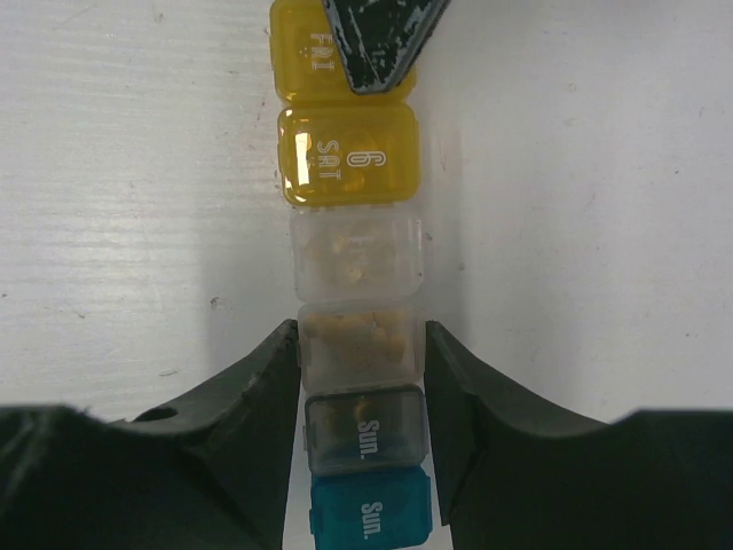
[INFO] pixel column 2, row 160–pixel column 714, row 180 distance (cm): 25.1
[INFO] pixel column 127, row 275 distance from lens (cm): 14.7
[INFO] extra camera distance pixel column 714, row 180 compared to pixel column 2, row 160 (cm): 3.3
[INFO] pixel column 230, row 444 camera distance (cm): 6.9
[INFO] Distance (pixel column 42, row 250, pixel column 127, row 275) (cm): 2.7
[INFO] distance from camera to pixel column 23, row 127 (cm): 13.8
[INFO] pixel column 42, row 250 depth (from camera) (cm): 14.3
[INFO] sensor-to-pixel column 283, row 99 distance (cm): 12.8
